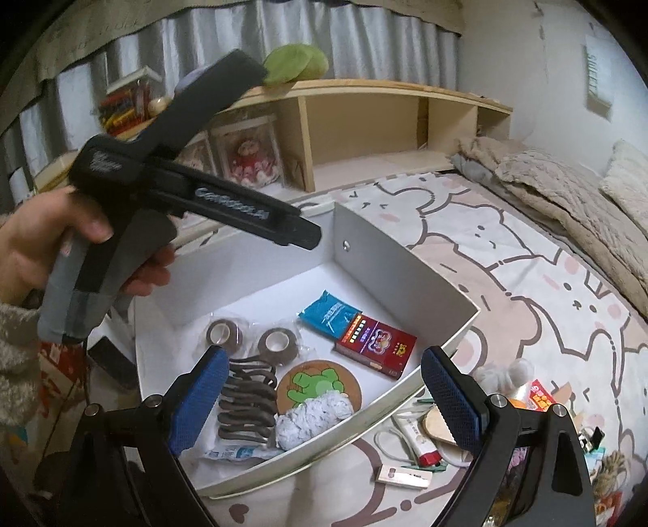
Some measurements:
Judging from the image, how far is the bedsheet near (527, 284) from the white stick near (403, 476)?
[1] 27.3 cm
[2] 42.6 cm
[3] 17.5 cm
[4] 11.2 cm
[2] 42.6 cm
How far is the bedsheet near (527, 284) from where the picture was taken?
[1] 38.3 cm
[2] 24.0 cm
[1] 38.3 cm
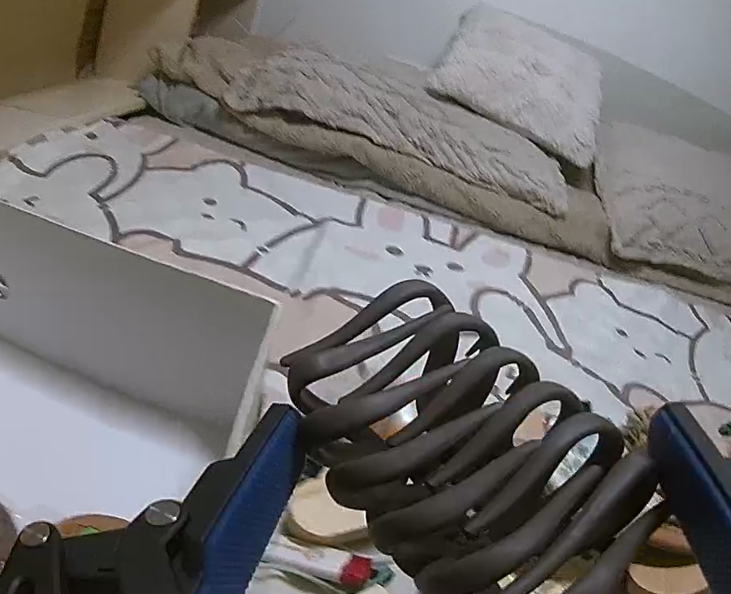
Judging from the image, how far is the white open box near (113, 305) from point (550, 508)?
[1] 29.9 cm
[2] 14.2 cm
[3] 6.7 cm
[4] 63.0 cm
[1] 29.9 cm
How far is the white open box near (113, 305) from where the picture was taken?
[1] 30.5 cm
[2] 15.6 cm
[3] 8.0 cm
[1] 30.5 cm
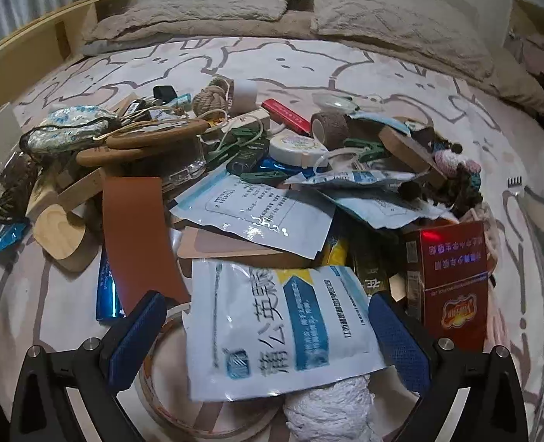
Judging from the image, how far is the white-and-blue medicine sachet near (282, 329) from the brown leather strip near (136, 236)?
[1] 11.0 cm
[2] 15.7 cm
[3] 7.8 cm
[1] 11.0 cm
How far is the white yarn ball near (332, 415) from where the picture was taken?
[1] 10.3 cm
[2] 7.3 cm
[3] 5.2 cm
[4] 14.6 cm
[2] 7.3 cm
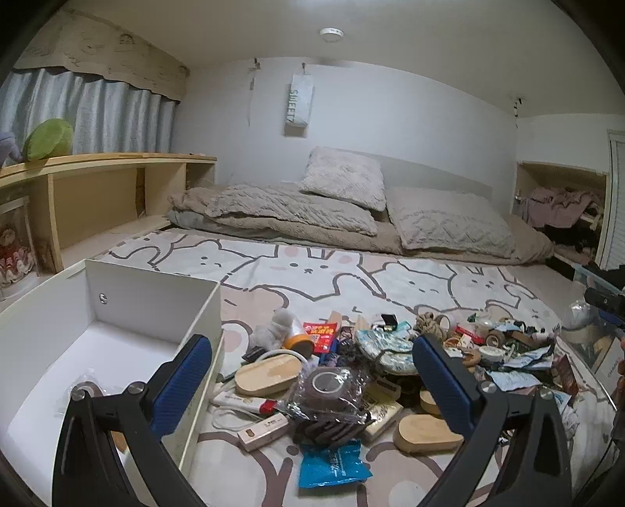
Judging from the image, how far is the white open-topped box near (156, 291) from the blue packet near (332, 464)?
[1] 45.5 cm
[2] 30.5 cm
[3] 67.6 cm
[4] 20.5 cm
[2] 30.5 cm
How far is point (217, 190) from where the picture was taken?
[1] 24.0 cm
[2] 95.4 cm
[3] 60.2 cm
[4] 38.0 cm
[2] 95.4 cm
